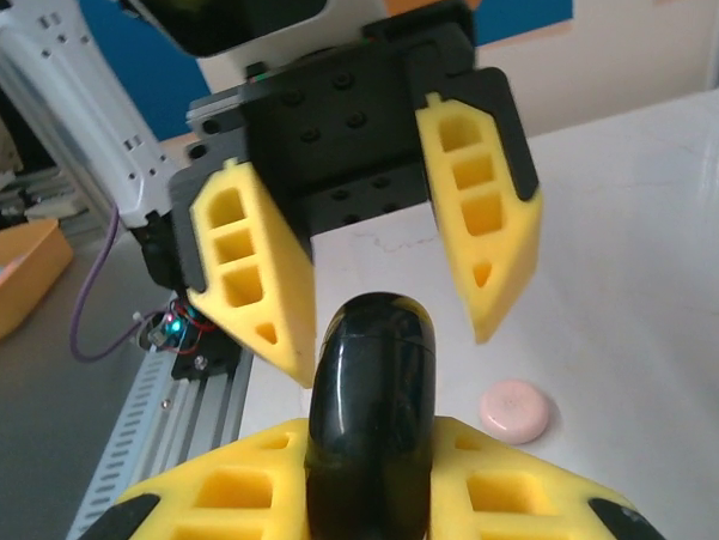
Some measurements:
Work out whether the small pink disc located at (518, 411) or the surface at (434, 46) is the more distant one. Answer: The small pink disc located at (518, 411)
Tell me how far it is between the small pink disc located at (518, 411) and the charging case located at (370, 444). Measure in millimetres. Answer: 294 mm
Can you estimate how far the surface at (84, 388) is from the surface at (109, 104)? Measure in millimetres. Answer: 306 mm
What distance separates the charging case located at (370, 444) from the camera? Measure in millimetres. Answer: 66 mm
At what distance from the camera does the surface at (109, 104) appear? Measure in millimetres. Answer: 406 mm
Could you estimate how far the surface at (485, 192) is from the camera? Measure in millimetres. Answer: 121 mm
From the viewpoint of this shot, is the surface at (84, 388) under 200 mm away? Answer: No
